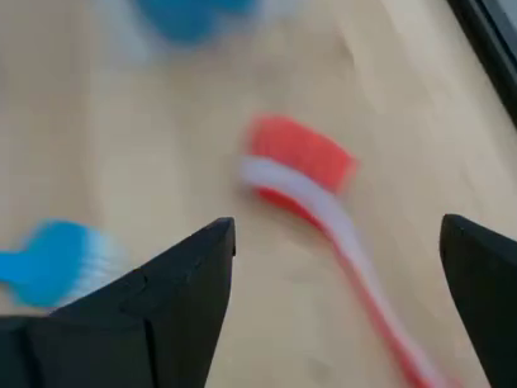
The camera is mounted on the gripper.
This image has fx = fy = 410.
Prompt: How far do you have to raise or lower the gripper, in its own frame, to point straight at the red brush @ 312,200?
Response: It's 5 cm down in the gripper's frame.

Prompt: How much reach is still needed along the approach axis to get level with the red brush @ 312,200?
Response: The red brush @ 312,200: 13 cm.

